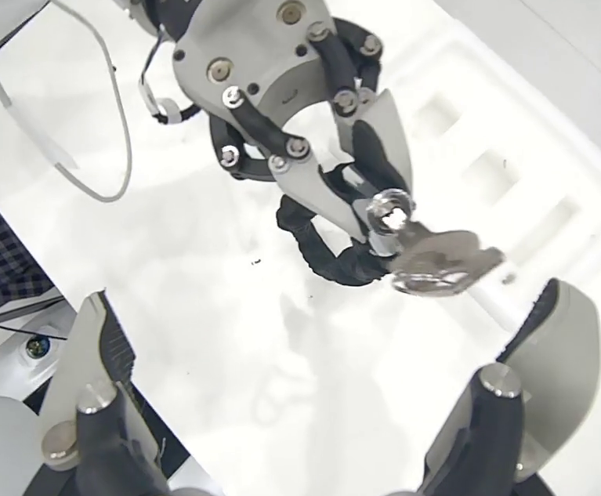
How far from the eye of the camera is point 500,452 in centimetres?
6.7

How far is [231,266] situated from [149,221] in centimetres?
12.0

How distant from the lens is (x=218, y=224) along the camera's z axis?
1.533 feet

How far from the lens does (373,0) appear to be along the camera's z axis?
477 mm

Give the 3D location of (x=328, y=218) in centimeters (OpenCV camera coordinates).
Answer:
(1.2, -1.4, 17.0)

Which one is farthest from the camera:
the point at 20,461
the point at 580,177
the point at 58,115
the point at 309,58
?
the point at 58,115

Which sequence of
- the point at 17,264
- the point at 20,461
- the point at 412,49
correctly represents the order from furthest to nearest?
the point at 17,264, the point at 412,49, the point at 20,461

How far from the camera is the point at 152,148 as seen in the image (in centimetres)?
48.8

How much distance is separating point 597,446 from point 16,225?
0.77 metres

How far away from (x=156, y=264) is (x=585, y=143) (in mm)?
530

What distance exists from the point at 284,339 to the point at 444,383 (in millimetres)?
196

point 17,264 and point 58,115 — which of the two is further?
point 17,264

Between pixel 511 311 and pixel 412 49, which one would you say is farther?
pixel 412 49

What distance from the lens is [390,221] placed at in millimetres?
152

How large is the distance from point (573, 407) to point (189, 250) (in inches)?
17.31

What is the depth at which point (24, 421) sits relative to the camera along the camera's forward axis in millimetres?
413

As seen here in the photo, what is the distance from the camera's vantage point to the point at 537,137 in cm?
42.0

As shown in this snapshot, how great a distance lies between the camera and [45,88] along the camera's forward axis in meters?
0.51

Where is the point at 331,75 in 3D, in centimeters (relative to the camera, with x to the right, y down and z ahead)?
(1.3, -7.5, 16.5)

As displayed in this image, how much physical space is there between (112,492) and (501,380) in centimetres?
8.0

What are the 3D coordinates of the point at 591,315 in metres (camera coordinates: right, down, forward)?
(0.069, 0.016, 0.084)

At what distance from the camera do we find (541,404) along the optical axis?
0.255 feet
